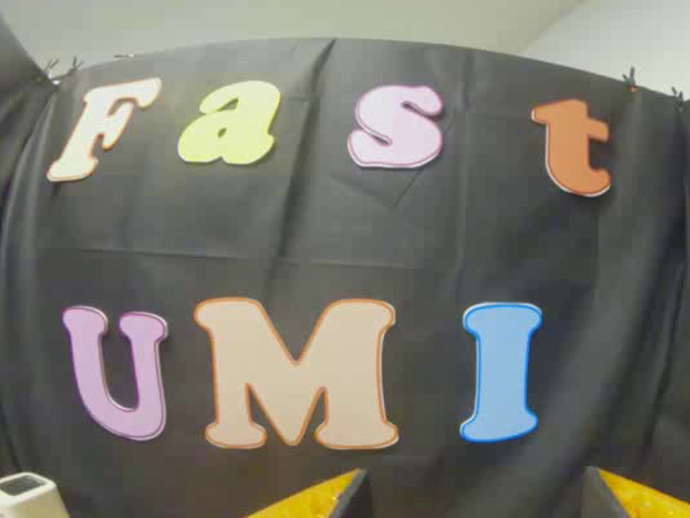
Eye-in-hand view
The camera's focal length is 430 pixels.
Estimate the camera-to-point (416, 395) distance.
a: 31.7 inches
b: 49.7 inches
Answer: a
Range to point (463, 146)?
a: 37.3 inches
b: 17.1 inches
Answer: a
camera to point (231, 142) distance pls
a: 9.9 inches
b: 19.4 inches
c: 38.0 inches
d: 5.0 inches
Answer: c
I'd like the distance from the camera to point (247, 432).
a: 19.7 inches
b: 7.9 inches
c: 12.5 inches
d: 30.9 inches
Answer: d
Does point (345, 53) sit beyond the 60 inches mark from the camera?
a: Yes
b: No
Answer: b
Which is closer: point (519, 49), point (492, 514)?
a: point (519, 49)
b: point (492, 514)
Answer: b
